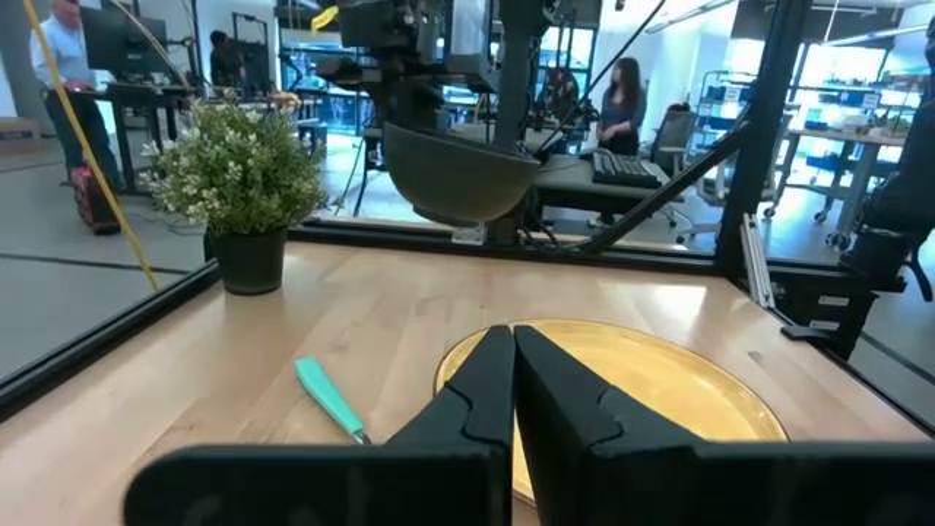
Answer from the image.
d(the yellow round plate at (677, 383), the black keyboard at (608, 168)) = 861 millimetres
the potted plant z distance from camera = 471 millimetres
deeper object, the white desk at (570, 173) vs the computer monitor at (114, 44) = the computer monitor
